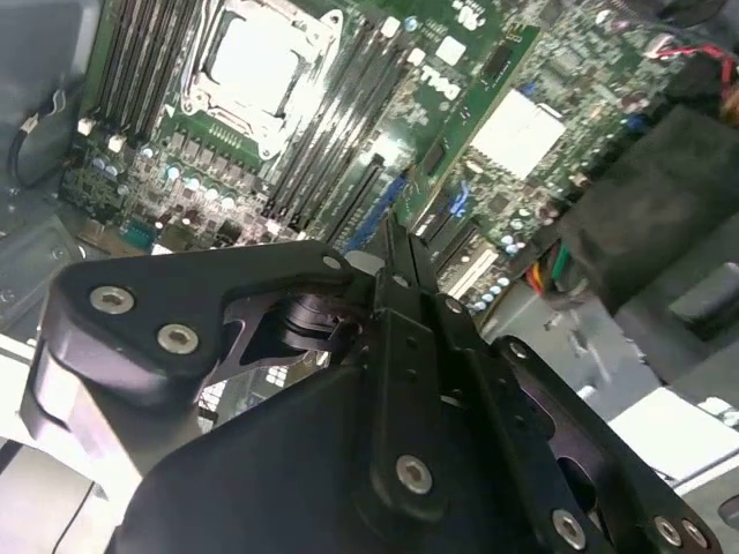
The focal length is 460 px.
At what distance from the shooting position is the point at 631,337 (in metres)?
0.220

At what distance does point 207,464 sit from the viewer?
6.0 cm

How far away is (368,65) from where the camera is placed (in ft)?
0.896

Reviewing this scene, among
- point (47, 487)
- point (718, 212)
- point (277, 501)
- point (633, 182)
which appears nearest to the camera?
point (277, 501)

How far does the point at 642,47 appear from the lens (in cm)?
26.3

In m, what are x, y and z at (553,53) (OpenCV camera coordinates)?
(0.110, -0.130, 0.267)

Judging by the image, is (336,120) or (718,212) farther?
(336,120)

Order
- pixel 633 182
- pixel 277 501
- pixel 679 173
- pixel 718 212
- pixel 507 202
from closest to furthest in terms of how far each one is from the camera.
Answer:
1. pixel 277 501
2. pixel 718 212
3. pixel 679 173
4. pixel 633 182
5. pixel 507 202

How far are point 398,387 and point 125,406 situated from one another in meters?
0.044

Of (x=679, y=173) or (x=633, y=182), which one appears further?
(x=633, y=182)

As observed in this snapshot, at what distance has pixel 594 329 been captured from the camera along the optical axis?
265mm

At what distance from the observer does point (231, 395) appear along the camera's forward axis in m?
0.296

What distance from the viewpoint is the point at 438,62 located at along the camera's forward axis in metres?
0.273

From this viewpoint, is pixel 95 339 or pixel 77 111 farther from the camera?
pixel 77 111

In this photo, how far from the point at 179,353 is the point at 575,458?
0.087 meters

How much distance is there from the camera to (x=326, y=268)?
0.390 ft

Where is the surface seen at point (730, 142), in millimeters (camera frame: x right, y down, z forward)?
(172, -62, 215)

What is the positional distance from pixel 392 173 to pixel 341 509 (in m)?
0.271

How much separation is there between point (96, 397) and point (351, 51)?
0.253 metres

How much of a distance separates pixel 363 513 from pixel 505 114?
265 mm

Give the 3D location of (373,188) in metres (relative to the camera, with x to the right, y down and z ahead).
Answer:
(0.004, -0.059, 0.319)

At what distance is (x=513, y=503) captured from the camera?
0.070 meters

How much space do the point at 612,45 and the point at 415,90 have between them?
11.6 cm
